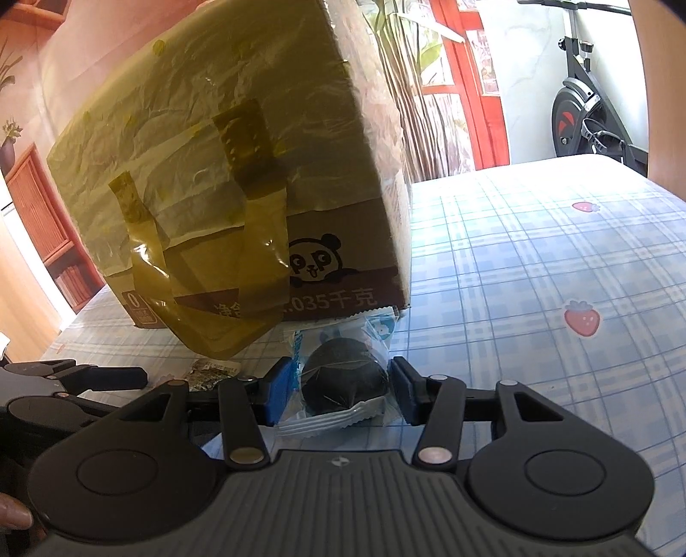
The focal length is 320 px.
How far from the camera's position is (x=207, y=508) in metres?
0.040

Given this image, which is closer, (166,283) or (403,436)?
(403,436)

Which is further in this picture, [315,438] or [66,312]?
[66,312]

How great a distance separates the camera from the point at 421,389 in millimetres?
93

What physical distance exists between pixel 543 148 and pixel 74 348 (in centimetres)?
180.8

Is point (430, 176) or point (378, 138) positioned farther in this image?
point (430, 176)

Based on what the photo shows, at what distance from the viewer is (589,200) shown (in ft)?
0.800

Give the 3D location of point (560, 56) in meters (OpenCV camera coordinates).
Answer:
(1.044, -1.076, 0.938)

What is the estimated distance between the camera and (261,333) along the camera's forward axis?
19.6 cm

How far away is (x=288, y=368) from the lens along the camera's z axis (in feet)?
0.381

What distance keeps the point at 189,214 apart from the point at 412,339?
0.528ft

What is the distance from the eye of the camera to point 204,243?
0.199 meters

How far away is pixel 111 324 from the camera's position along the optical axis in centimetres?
34.7

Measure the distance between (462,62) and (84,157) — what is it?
632 millimetres

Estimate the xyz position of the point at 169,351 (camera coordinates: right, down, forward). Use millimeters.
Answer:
(-153, 61, 254)

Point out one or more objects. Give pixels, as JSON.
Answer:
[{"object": "clear-wrapped dark snack", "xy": [343, 386]}]

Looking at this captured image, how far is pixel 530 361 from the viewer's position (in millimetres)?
144

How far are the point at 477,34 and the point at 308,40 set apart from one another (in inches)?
22.83
